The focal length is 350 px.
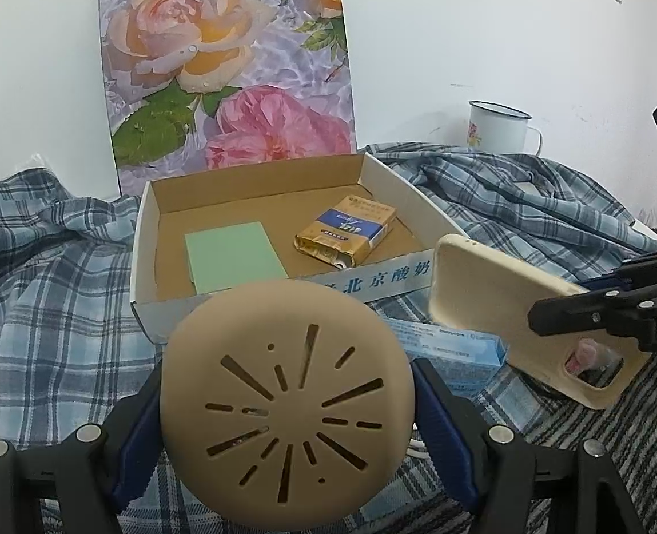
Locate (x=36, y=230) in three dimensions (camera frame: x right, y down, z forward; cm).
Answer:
(-29.3, -3.8, 26.5)

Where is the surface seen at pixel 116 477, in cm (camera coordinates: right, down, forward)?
(-4.6, 4.7, 5.7)

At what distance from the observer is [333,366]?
3.68 inches

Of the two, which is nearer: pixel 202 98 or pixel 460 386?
pixel 460 386

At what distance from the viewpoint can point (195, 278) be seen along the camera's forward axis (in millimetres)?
248

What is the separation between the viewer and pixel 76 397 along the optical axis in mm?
165

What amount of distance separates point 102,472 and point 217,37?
419 mm

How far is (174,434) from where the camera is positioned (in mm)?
81

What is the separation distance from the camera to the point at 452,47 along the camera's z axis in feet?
1.57

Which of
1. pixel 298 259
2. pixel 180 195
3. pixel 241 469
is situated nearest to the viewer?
pixel 241 469

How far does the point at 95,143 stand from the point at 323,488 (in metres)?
0.46

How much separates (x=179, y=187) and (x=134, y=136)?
0.334ft

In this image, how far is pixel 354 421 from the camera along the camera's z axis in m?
0.09

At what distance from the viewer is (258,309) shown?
9.2 cm

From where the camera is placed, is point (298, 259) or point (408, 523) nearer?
point (408, 523)

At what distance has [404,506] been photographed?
0.13 m

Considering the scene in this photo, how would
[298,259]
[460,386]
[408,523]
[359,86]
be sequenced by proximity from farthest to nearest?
[359,86] → [298,259] → [460,386] → [408,523]

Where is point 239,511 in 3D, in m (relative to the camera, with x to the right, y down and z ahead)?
(-0.023, 0.069, 0.079)

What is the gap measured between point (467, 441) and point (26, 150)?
0.53 m

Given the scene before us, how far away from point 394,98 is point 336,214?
29.9 cm

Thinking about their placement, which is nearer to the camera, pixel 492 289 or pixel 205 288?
pixel 492 289

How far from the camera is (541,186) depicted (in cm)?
44.4

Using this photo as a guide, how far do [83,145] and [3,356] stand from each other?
0.31m
